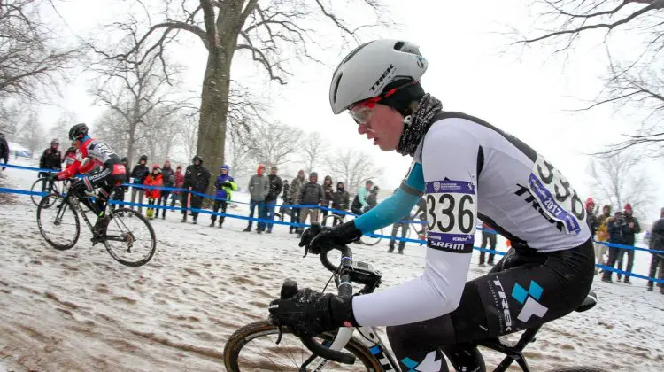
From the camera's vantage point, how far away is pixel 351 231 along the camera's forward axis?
2307 mm

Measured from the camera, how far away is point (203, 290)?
17.0 feet

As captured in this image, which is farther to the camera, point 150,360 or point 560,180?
point 150,360

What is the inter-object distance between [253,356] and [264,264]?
4634mm

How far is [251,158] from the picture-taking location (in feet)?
59.2

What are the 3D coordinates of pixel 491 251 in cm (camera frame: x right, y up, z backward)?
(397, -161, -1036)

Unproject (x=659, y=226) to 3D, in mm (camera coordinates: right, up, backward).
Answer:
(7684, -946, -9805)

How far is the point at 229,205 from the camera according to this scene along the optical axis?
53.6 ft

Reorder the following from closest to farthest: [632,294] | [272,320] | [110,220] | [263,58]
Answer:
[272,320] < [110,220] < [632,294] < [263,58]

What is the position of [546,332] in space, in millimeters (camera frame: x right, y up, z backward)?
(2646, -1806, -5145)

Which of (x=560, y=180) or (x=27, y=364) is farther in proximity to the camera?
(x=27, y=364)

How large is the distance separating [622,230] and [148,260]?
10.8m

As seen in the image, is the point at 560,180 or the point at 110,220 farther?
the point at 110,220

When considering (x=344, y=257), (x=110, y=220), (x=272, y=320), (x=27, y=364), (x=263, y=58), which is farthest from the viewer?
(x=263, y=58)

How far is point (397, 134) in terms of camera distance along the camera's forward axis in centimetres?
185

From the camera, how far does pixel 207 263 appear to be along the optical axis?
22.0 ft

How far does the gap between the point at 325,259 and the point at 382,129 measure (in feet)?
2.70

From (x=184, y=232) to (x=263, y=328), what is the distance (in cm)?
803

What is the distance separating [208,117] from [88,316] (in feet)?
42.6

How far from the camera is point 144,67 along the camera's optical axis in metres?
19.0

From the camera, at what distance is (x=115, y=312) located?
406 cm

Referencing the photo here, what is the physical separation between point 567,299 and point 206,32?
1616 centimetres

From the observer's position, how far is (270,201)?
1199 centimetres
